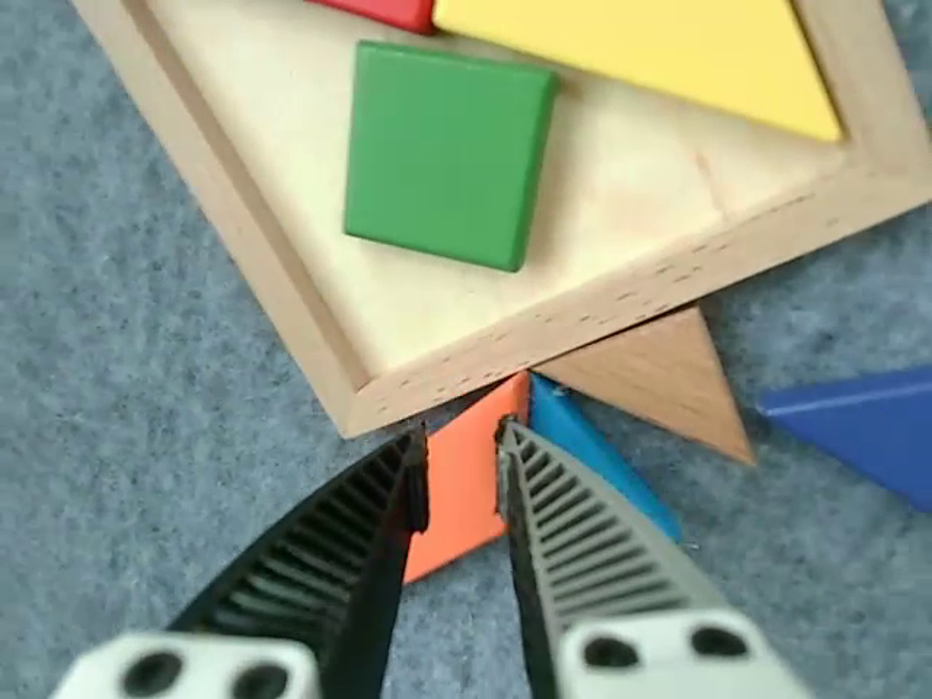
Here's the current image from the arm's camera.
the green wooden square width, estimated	35 millimetres.
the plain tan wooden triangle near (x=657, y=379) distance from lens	124 millimetres.
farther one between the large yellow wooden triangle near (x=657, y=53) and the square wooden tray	The square wooden tray.
